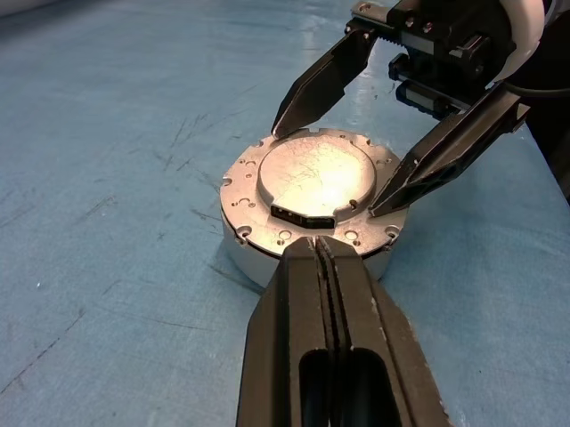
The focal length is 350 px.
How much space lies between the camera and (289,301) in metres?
0.067

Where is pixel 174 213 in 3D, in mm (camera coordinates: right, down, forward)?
(-66, -2, 212)

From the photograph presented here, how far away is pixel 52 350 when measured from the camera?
0.147m

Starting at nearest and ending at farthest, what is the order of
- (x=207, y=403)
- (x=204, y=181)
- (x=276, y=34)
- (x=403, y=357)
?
(x=403, y=357) < (x=207, y=403) < (x=204, y=181) < (x=276, y=34)

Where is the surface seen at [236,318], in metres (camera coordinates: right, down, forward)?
(-0.022, 0.047, 0.161)

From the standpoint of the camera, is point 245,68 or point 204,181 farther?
point 245,68

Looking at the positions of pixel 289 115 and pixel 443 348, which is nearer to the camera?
pixel 443 348

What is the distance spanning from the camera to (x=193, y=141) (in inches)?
10.69

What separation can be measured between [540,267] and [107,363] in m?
0.218

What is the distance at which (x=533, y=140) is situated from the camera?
0.946 feet

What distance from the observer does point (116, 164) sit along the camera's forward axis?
0.248 meters

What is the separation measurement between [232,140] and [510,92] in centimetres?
18.7

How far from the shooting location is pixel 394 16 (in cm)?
17.5

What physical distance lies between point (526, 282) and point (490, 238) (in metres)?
0.032

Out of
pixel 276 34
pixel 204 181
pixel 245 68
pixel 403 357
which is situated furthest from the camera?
pixel 276 34

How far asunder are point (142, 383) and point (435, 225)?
0.173m

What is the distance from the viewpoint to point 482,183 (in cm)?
24.1

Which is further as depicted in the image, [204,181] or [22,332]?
[204,181]

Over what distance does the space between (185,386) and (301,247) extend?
0.291ft

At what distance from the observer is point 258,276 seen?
15.7cm

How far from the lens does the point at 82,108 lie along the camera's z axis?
0.309 m

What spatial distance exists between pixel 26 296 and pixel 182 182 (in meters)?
0.106

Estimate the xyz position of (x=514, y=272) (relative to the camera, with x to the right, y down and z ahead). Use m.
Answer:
(0.122, 0.030, 0.184)
